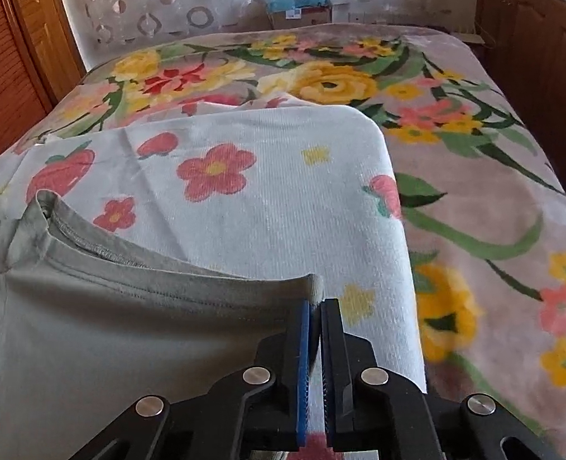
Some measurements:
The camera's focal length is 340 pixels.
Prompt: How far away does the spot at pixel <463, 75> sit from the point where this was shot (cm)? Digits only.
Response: 82.7

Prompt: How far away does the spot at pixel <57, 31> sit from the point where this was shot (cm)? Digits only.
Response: 152.4

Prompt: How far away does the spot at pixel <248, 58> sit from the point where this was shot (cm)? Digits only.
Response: 99.0

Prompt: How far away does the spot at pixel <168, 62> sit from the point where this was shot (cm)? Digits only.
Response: 105.9

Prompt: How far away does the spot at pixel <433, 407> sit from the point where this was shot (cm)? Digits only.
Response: 6.8

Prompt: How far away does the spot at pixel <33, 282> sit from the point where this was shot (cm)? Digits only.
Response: 18.0

